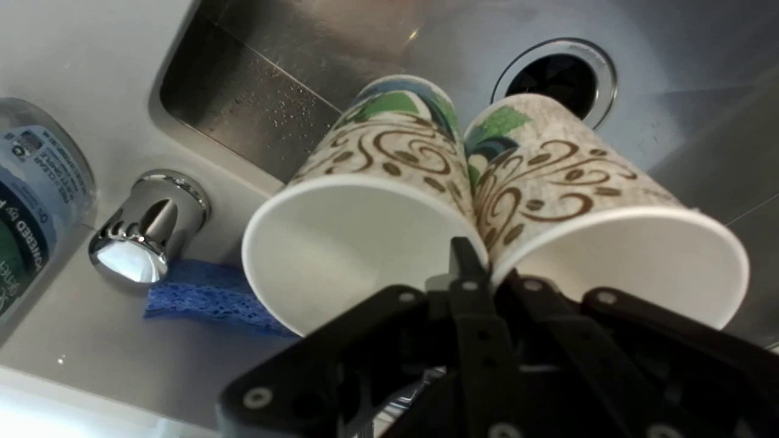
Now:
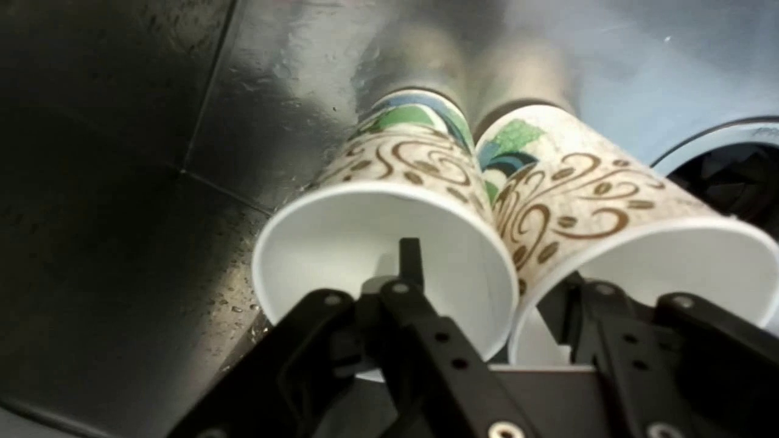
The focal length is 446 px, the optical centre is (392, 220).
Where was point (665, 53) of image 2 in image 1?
out of view
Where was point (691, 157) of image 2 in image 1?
[535, 59]
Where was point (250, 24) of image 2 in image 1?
out of view
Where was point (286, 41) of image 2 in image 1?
out of view
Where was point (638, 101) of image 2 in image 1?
[508, 19]
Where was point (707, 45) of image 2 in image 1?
out of view
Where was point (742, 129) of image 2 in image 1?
[562, 45]
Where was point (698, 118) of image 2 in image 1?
[540, 35]
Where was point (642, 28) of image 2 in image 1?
out of view
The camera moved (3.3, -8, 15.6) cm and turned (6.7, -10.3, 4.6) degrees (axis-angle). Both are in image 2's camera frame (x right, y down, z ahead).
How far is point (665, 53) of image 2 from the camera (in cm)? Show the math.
Same point in image 1: out of view, so can't triangulate
Depth by eye ≈ 21.3 cm
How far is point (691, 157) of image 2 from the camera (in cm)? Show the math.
Same point in image 1: (535, 59)
Lens distortion: small
Without the rotation = (535, 59) rotated by (-6.7, 10.3, -4.6) degrees = (610, 92)
Disparity in x = 610 - 691 = -81 px
Pixels from centre = 610 - 392 = 218 px
Depth = (focal length × move right - pixels from centre × move ahead) / disparity = (446 × 3.3 - 218 × 15.6) / (-81) = (1471.8 - 3400.8) / (-81) = -1929 / (-81) = 23.8 cm
